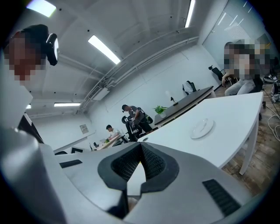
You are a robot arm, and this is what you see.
Is the spot at (174, 80) more in the foreground than the spot at (108, 97)? (yes/no)
Answer: yes
Is the spot at (128, 127) more in the foreground than the spot at (145, 71)? (yes/no)
Answer: yes
Camera distance of the spot at (175, 85), in cm? Digits only.
Answer: 269
Does the spot at (103, 67) sit beyond the 140 centimetres mark from the camera? (yes/no)
Answer: yes
